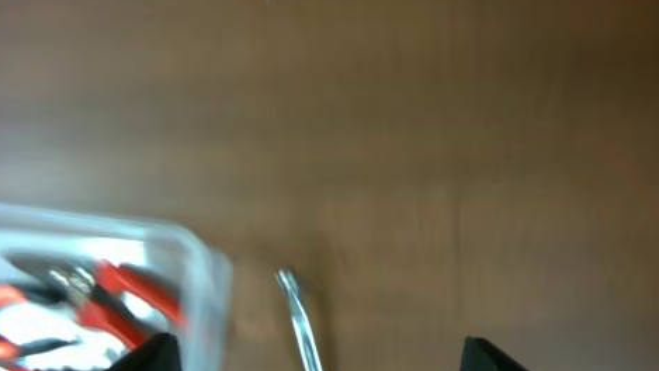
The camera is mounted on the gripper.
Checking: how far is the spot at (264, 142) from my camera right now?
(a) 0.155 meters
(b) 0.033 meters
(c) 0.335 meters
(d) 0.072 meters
c
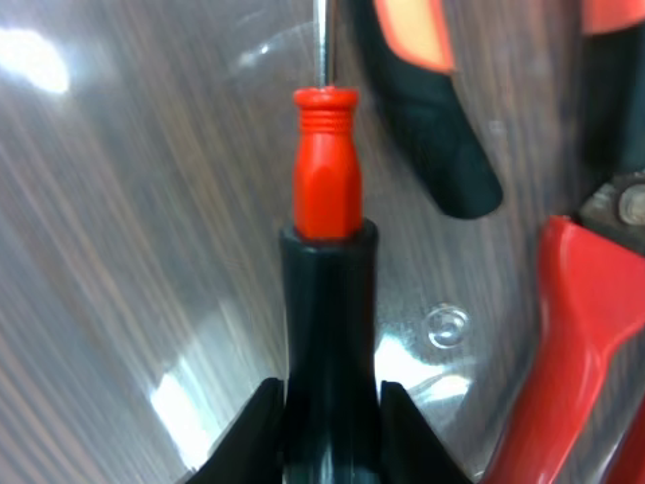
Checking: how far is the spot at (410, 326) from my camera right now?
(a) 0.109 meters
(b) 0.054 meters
a
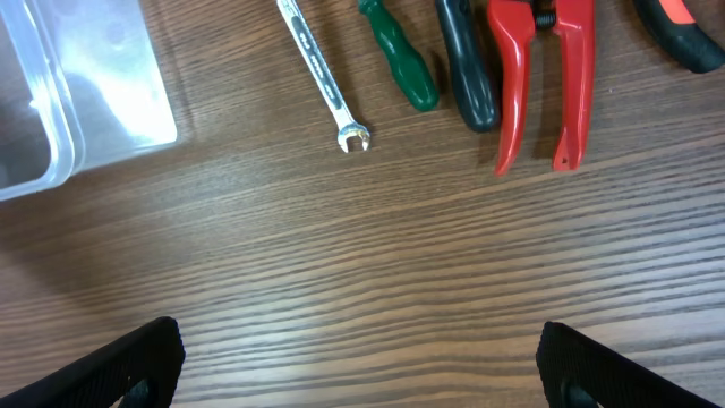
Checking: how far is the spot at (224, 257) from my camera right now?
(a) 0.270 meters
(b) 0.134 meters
a
